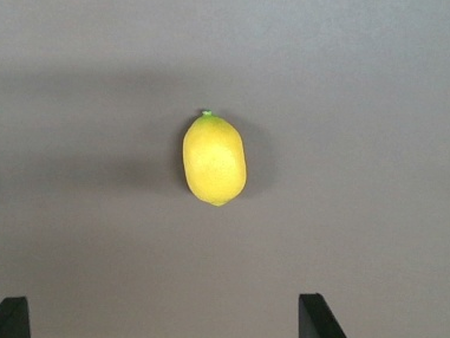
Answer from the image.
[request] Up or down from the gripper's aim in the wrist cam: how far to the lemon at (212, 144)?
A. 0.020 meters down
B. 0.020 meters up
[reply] B.
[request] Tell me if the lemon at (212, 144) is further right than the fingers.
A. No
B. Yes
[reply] B.
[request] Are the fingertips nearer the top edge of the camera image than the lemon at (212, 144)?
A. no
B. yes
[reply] A.
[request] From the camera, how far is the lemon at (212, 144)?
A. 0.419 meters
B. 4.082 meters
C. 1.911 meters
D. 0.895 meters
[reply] A.
